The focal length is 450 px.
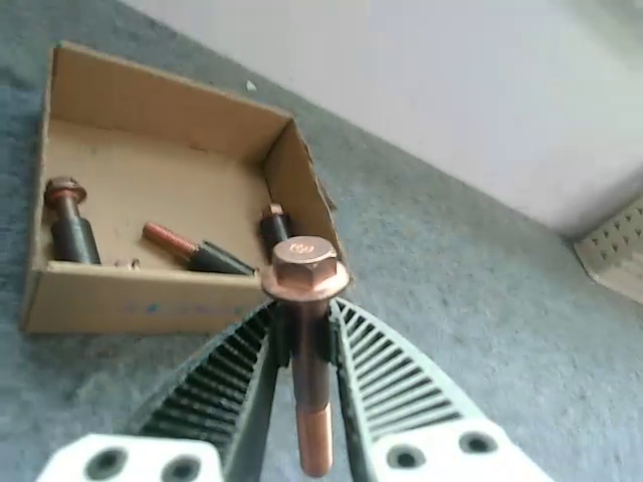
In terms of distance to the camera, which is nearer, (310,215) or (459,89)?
(310,215)

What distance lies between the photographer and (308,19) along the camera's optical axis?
0.420 meters

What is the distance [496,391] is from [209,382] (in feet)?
1.034

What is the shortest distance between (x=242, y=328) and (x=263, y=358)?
0.040 ft

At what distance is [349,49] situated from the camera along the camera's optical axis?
0.442m

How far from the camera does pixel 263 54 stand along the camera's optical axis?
442 millimetres

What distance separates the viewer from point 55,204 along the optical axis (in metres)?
0.224

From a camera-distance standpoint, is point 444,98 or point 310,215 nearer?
point 310,215

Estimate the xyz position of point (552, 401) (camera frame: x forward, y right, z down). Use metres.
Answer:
(0.384, 0.194, 0.136)

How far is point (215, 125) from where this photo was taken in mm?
311

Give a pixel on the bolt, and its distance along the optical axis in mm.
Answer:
(311,403), 122 mm

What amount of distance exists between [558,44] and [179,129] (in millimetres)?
379

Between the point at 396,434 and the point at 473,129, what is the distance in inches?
19.33

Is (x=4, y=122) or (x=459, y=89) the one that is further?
(x=459, y=89)

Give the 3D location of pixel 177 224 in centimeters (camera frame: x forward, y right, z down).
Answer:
(27.6, -8.8, -1.0)

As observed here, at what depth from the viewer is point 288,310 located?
0.112 meters

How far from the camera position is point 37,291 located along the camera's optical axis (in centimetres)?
17.3

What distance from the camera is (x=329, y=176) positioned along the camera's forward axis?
16.09 inches
